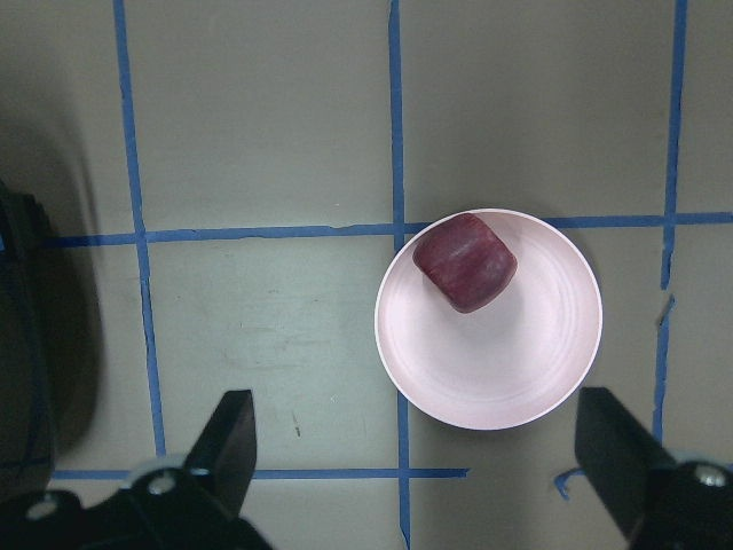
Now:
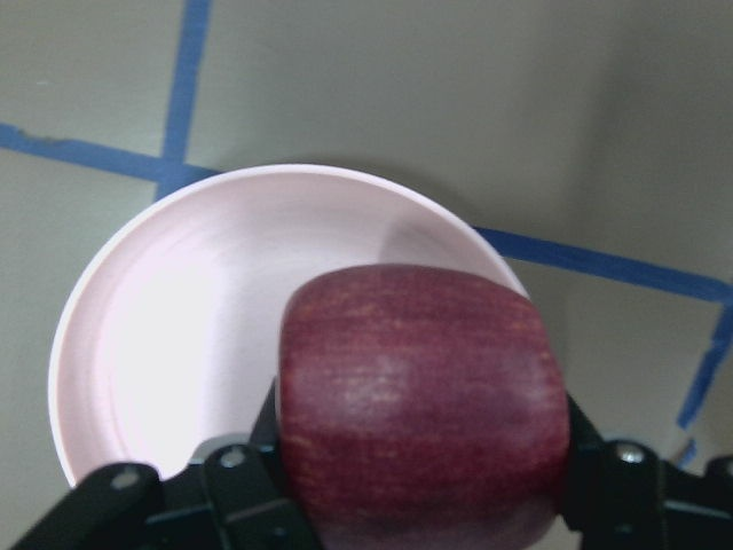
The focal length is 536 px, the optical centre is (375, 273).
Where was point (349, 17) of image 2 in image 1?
[465, 145]
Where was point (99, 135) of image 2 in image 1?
[366, 220]
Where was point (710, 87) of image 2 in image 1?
[627, 134]
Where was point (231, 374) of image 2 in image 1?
[444, 313]
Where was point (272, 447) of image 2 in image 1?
on the gripper
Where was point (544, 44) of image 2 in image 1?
[550, 135]
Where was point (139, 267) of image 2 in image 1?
[400, 271]
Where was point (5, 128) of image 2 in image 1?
[324, 227]
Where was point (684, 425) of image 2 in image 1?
[665, 288]
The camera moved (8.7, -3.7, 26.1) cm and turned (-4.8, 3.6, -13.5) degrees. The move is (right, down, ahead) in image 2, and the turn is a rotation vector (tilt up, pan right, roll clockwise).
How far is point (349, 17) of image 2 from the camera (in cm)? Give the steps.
Same point in image 1: (465, 145)
Lens distortion: small
Corrected for the turn = (465, 145) rotated by (4.8, -3.6, 13.5) degrees = (465, 120)
Shift in x = 465 − 349 = 116 px
Pixels from centre = 465 − 375 = 90 px
Depth = (focal length × move right − pixels from centre × move ahead) / shift = (536 × 8.7 − 90 × 26.1) / 116 = (4663.2 − 2349) / 116 = 2314.2 / 116 = 19.9 cm
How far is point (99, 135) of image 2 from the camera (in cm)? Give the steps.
Same point in image 1: (366, 220)
Lens distortion: small
Corrected for the turn = (366, 220) rotated by (4.8, -3.6, 13.5) degrees = (350, 170)
Shift in x = 350 − 99 = 251 px
Pixels from centre = 350 − 375 = -25 px
Depth = (focal length × move right − pixels from centre × move ahead) / shift = (536 × 8.7 − (-25) × 26.1) / 251 = (4663.2 − (-652.5)) / 251 = 5315.7 / 251 = 21.2 cm
